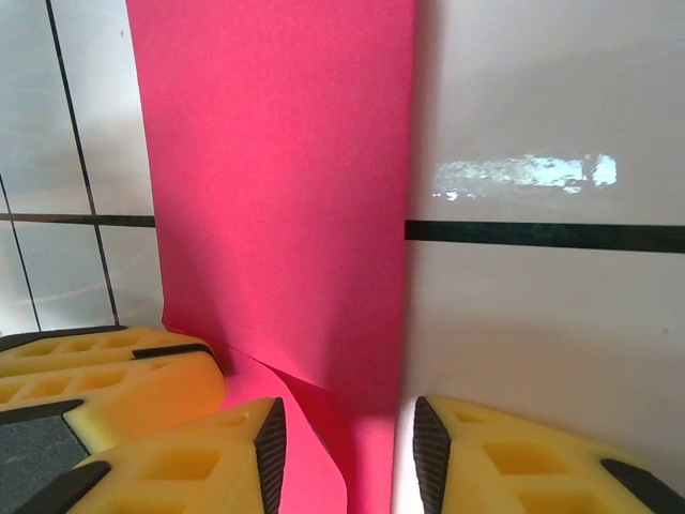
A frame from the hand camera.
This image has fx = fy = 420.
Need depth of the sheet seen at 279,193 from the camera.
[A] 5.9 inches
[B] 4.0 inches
[B] 4.0 inches
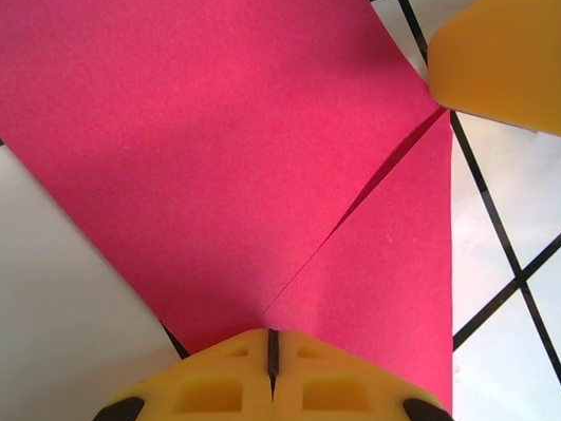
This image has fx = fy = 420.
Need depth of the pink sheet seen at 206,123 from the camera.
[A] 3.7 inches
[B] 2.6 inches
[A] 3.7 inches
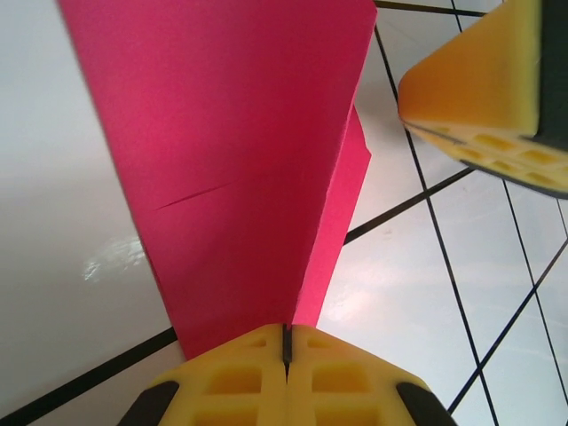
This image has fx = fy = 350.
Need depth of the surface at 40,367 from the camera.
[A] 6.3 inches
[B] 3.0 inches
[B] 3.0 inches
